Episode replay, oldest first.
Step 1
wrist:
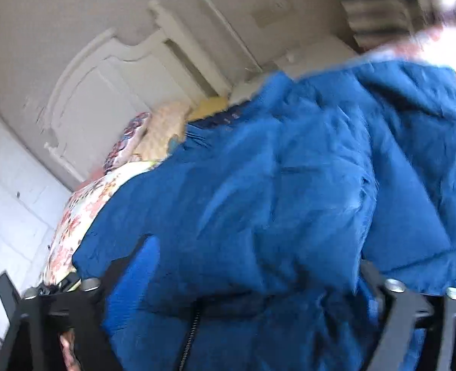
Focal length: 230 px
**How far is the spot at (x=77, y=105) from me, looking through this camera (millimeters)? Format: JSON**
{"estimate_mm": 1187}

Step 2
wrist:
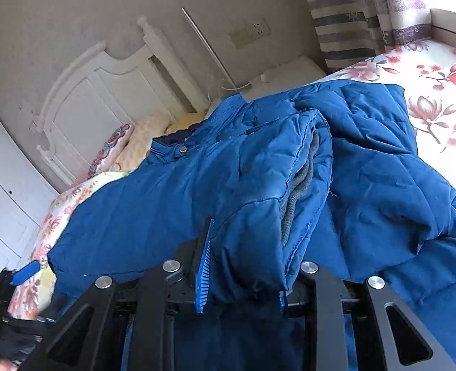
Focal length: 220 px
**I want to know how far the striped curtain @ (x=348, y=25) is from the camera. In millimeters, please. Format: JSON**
{"estimate_mm": 475}

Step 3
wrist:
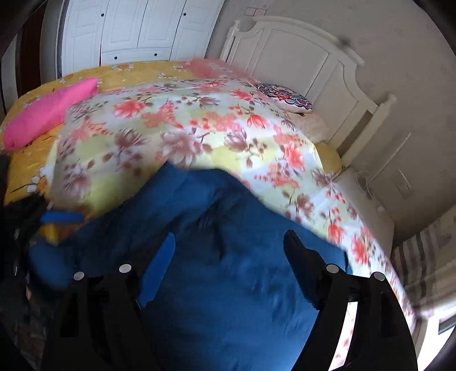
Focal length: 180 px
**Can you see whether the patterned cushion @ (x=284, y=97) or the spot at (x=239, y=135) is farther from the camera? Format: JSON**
{"estimate": "patterned cushion @ (x=284, y=97)"}

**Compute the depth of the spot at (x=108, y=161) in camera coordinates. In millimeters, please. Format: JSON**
{"estimate_mm": 241}

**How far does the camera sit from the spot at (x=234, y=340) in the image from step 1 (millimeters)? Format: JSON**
{"estimate_mm": 130}

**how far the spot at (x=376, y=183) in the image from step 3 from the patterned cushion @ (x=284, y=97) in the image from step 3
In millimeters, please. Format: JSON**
{"estimate_mm": 769}

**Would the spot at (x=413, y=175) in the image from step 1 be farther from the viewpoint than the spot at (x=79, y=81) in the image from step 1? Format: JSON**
{"estimate": false}

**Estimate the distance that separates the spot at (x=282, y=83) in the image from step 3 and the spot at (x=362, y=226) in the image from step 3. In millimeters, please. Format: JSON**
{"estimate_mm": 1186}

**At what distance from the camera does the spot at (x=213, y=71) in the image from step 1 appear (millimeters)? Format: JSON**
{"estimate_mm": 985}

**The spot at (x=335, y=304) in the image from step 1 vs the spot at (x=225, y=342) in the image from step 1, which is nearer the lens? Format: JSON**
{"estimate": "spot at (x=335, y=304) in the image from step 1"}

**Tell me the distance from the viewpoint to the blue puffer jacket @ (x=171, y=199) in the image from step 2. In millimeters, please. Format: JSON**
{"estimate_mm": 194}

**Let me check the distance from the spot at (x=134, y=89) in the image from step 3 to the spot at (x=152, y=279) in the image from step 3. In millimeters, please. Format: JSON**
{"estimate_mm": 481}

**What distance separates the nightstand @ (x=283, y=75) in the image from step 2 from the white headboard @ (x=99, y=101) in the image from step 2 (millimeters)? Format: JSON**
{"estimate_mm": 1029}

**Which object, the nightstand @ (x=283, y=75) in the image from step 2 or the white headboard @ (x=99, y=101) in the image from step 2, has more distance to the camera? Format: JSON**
{"estimate": "white headboard"}

